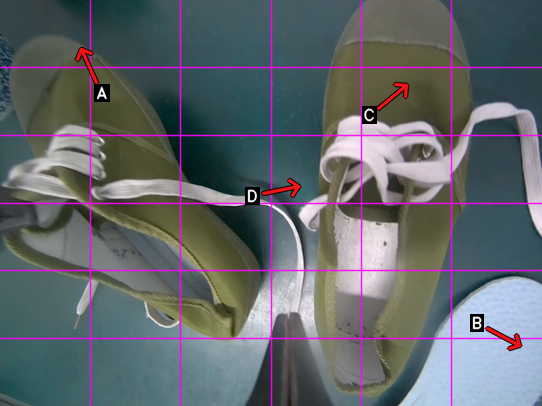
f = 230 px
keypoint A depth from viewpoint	167 millimetres
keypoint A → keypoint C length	226 millimetres
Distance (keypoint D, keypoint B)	217 millimetres
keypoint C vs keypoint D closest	Keypoint C
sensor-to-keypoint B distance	176 millimetres
